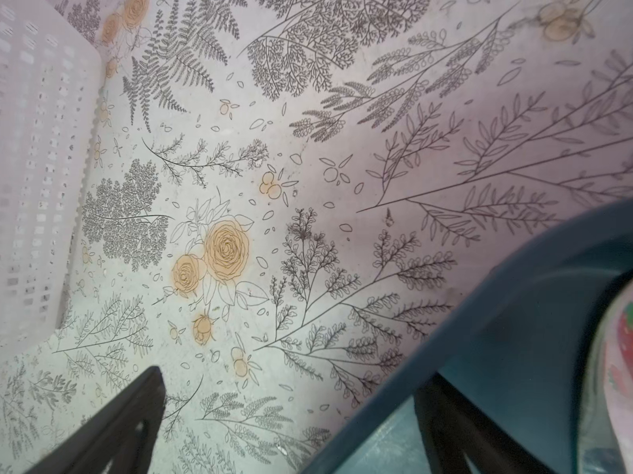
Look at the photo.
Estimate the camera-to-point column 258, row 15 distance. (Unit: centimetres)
17.2 cm
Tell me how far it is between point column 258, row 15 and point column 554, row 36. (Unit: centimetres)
15.8 cm
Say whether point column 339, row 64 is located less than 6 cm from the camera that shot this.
no
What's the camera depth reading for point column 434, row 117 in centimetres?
13.1 cm
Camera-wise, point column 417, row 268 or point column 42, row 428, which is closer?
point column 417, row 268
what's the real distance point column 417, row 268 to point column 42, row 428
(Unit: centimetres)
40.6 cm
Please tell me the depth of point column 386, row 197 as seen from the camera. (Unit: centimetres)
13.8 cm
